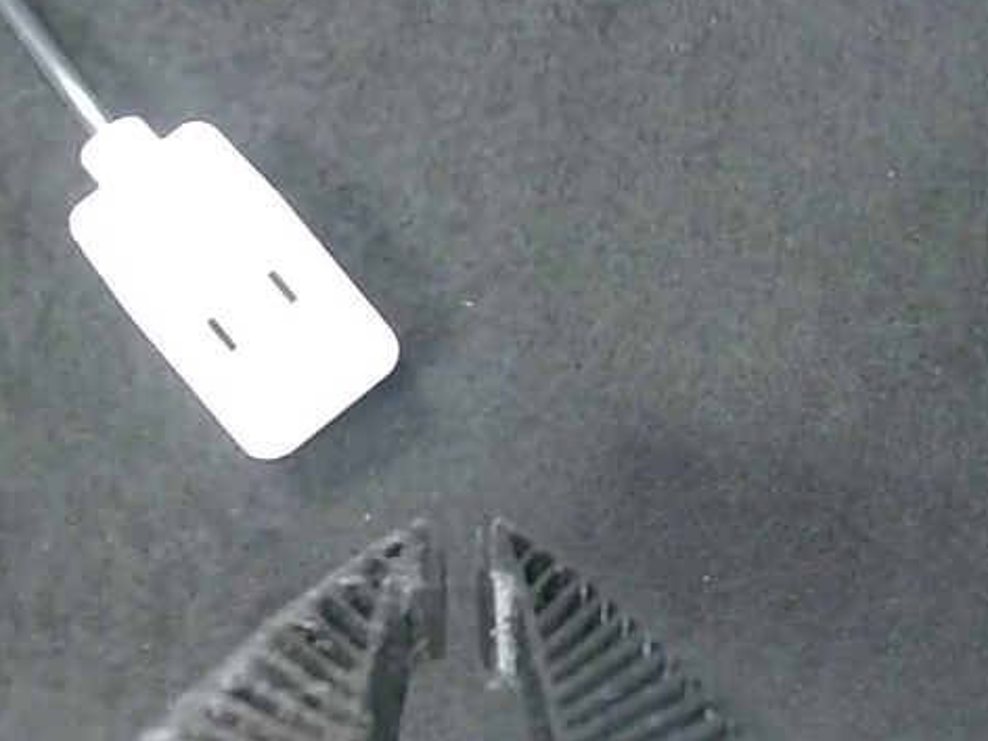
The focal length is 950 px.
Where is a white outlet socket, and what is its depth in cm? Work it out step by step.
Pixel: (231, 319)
Edge pixels: (76, 240), (213, 126)
Apparent size = sqrt((213 - 76)^2 + (240 - 126)^2) = 178 px
Real size ≈ 2.8 cm
Depth = focal length * real size / apparent size = 950 * 2.8 / 178 = 14.9 cm
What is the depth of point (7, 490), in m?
0.165
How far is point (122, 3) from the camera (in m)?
0.166
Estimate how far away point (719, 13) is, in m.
0.180
